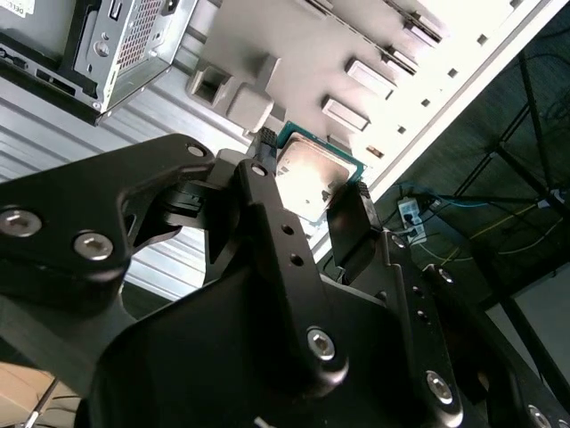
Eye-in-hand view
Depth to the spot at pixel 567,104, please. 47.5 inches
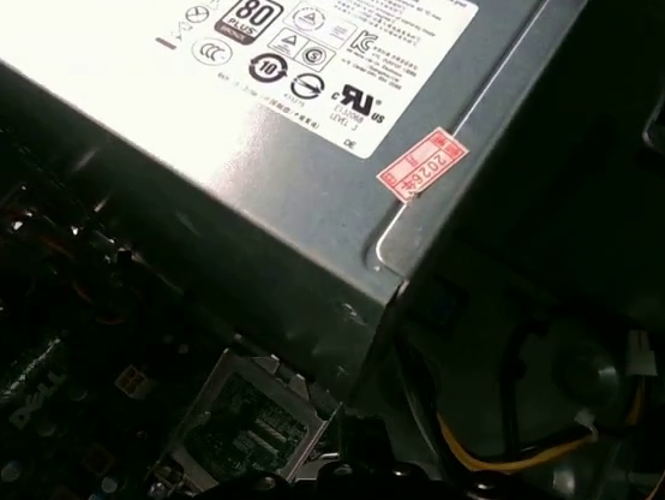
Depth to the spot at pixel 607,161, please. 5.6 inches
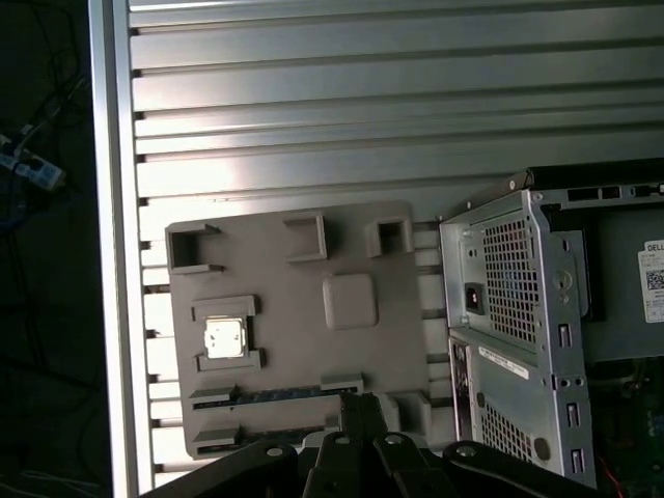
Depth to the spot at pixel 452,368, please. 13.9 inches
